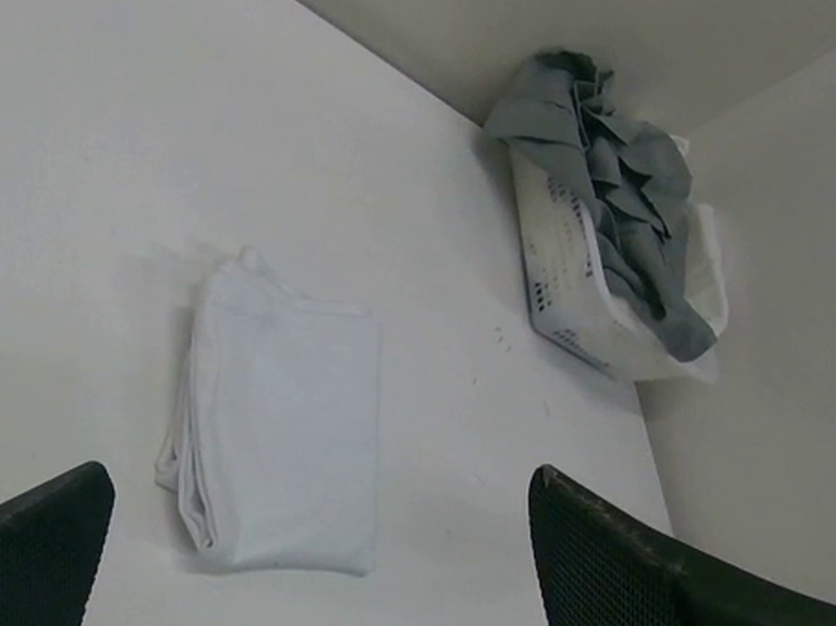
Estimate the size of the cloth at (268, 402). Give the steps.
Real size: about 19.6 cm
Edges: (264, 567), (272, 271)
Apparent size = sqrt((272 - 264)^2 + (567 - 271)^2) = 296 px
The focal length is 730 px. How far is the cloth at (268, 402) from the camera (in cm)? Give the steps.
Depth = focal length * real size / apparent size = 730 * 19.6 / 296 = 48.3 cm
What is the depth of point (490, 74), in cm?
83.1
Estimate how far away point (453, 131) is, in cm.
81.1
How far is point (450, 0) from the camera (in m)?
0.73
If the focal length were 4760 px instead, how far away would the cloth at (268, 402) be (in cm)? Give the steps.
Depth = focal length * real size / apparent size = 4760 * 19.6 / 296 = 315.2 cm
